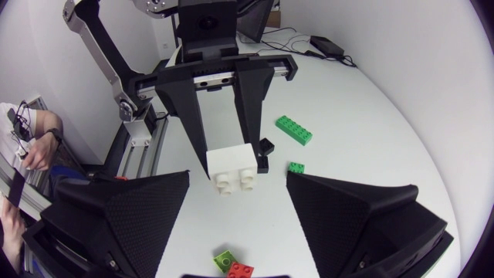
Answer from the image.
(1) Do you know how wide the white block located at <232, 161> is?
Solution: 0.031 m.
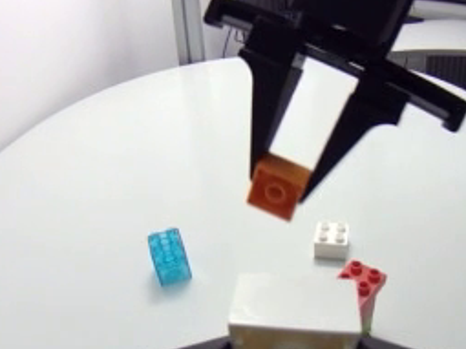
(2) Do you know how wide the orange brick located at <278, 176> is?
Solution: 0.031 m.
